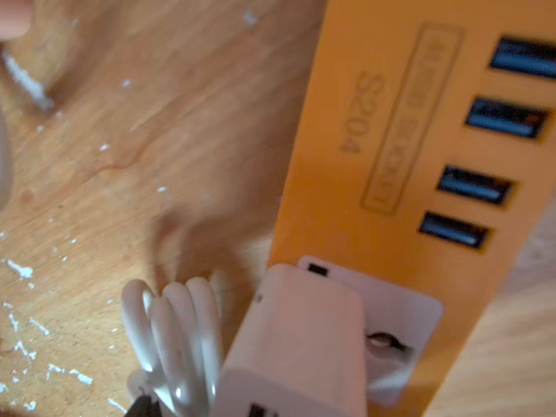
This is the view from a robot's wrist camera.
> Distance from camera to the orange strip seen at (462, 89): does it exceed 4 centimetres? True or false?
true
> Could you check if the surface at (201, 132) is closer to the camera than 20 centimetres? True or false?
true
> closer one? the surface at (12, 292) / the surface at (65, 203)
the surface at (65, 203)
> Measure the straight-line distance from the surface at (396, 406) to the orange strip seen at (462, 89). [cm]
7.0 centimetres
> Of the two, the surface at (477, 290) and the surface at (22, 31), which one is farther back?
the surface at (22, 31)
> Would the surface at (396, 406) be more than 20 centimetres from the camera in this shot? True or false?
false
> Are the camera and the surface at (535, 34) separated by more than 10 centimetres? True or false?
false
